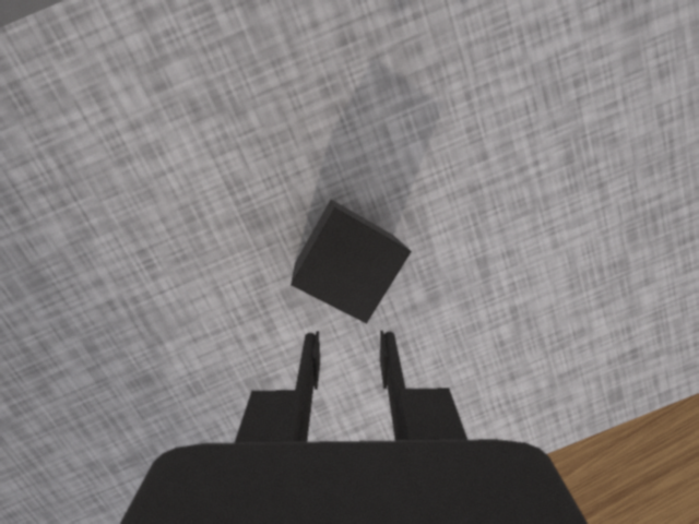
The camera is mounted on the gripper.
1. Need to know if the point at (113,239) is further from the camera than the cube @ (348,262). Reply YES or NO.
YES.
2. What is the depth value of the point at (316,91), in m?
0.212 meters.
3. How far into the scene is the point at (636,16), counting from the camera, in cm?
21.8 centimeters.
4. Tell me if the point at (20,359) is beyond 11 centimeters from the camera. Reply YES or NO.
YES.
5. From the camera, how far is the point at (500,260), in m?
0.248 meters.
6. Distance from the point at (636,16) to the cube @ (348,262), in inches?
8.7 inches.
